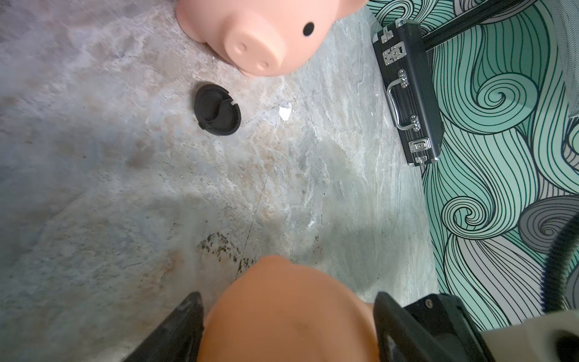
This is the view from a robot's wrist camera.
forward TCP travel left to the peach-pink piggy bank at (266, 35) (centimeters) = 7.6
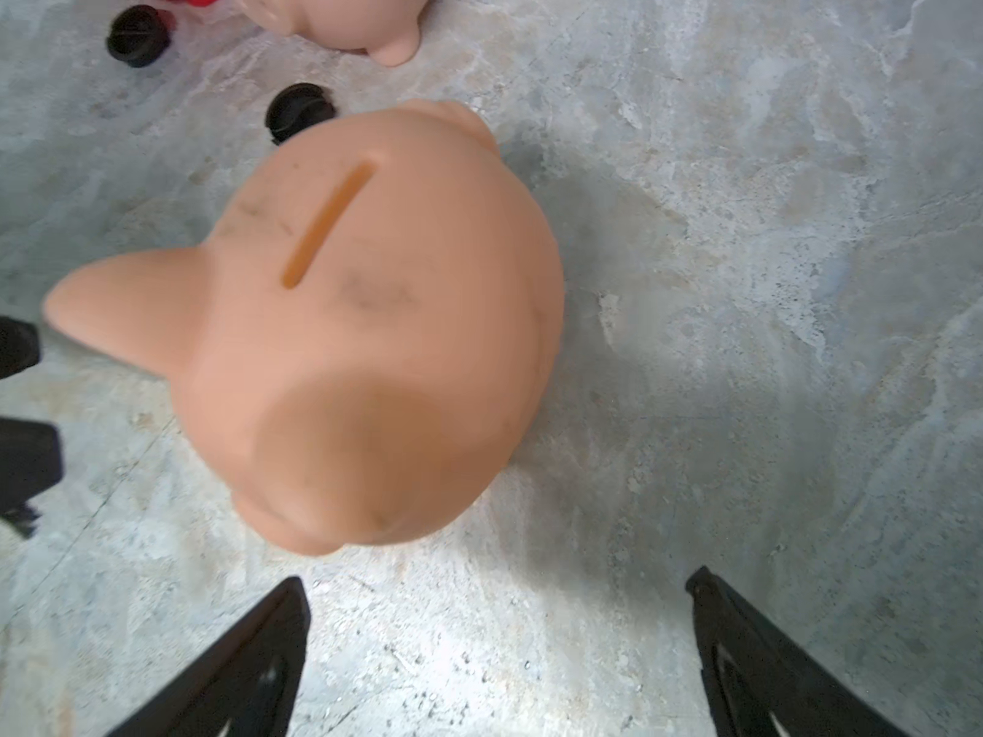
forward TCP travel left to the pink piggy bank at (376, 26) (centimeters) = 17.1
